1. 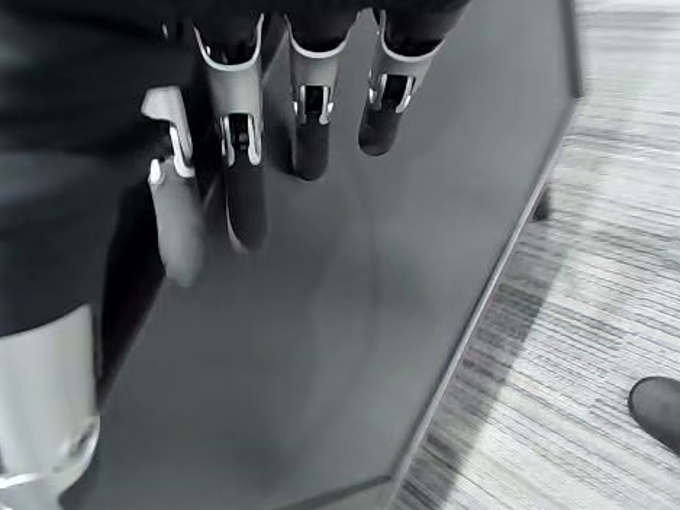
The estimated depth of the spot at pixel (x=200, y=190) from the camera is 14.4 cm.
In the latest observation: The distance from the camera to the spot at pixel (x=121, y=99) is 5.6 cm.
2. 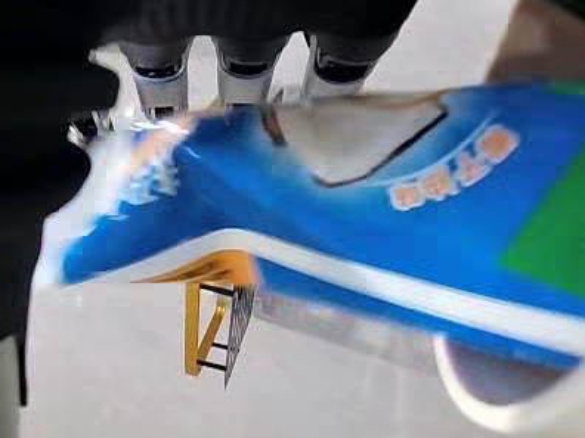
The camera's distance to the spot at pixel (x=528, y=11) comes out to 16.8 cm.
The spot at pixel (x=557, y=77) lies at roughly 16.7 cm from the camera.
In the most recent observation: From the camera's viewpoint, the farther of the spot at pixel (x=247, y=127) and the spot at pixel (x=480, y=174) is the spot at pixel (x=247, y=127).
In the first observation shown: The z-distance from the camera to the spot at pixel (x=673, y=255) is 56.3 cm.
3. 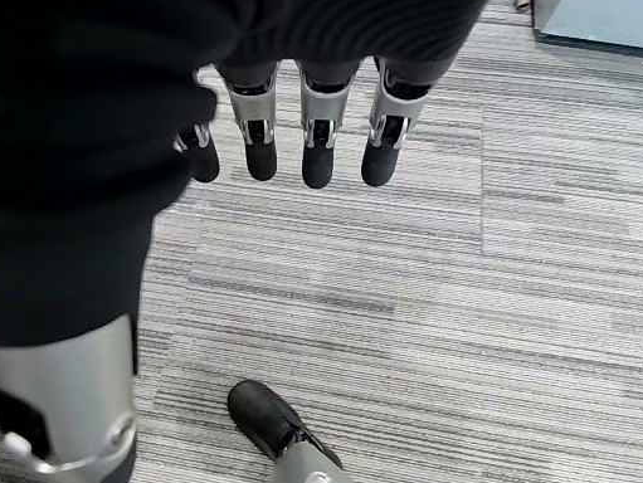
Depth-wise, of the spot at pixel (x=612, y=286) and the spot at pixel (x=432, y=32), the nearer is the spot at pixel (x=432, y=32).
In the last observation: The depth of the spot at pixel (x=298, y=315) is 56.8 cm.
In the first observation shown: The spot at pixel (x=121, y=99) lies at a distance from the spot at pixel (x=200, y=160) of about 8.6 cm.
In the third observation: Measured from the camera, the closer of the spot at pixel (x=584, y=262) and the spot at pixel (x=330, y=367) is the spot at pixel (x=330, y=367).
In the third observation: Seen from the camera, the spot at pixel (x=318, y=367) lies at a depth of 53.9 cm.
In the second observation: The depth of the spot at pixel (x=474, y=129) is 9.9 cm.
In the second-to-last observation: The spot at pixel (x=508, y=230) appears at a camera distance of 9.5 cm.
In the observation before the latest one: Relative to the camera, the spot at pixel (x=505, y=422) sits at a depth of 8.5 cm.
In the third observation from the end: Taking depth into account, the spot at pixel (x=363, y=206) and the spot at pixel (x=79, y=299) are 17.7 cm apart.
